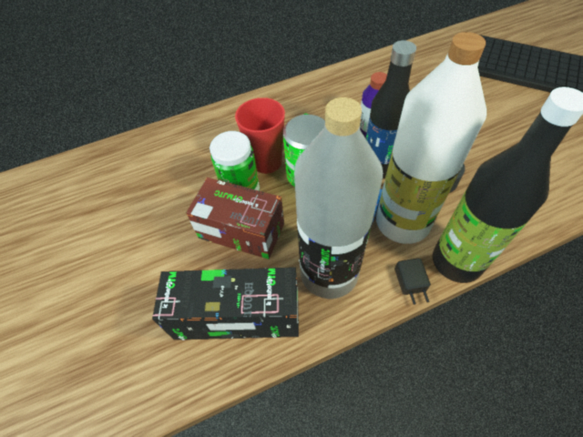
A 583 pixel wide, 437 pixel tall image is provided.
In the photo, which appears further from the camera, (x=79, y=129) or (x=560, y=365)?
(x=79, y=129)

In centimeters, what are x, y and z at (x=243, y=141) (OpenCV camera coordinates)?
(-7.1, -11.5, 57.7)

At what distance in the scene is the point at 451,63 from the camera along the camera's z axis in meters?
0.377

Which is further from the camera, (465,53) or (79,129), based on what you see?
(79,129)

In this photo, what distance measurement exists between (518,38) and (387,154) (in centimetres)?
53.7

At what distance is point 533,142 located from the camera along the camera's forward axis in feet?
1.193

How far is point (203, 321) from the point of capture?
0.471 metres

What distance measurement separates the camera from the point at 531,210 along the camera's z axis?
408mm

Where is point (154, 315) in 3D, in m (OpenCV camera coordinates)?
(-0.164, 0.116, 0.462)

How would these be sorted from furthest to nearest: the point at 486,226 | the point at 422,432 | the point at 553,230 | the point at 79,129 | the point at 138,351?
the point at 79,129 → the point at 422,432 → the point at 553,230 → the point at 138,351 → the point at 486,226

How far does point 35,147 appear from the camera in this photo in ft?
6.576

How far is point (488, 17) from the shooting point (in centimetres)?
92.7

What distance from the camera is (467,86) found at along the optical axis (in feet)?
1.261

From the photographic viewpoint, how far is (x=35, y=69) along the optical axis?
7.797ft

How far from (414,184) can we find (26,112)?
2402 millimetres

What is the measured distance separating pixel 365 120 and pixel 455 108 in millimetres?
311

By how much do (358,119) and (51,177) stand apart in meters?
0.629
